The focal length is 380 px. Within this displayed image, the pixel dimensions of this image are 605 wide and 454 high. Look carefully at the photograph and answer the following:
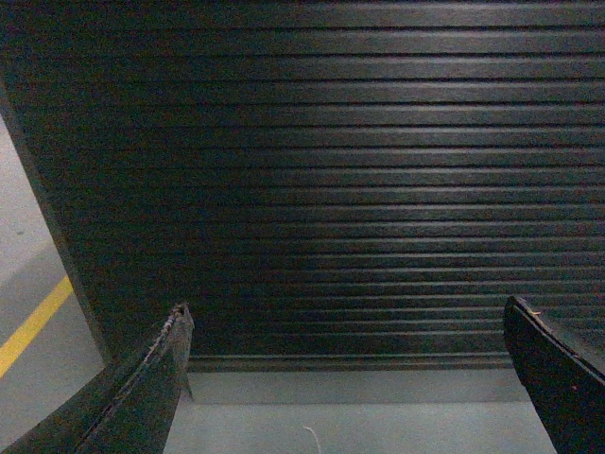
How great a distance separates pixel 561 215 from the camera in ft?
1.414

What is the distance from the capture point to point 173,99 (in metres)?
0.368

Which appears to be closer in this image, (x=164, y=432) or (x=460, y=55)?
(x=164, y=432)

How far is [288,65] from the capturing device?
37.8 cm

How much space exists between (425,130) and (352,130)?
76 millimetres

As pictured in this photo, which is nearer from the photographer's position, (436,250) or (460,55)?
(460,55)

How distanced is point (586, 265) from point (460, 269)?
161 mm

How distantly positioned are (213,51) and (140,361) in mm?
354

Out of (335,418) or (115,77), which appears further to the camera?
(335,418)

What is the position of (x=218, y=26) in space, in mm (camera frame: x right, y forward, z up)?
(-86, 348, 193)

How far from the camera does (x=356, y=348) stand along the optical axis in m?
0.584

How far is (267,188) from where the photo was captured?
403mm

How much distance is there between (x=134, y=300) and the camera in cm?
53.0

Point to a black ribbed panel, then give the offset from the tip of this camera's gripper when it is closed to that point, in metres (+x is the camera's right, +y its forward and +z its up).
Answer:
(312, 180), offset (-0.008, 0.310, 0.082)

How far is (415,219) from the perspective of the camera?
0.430 meters

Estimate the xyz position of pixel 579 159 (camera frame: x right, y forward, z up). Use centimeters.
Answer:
(29.2, 41.1, 8.3)

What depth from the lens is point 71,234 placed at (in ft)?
1.473

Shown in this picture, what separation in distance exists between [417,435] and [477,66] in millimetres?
509
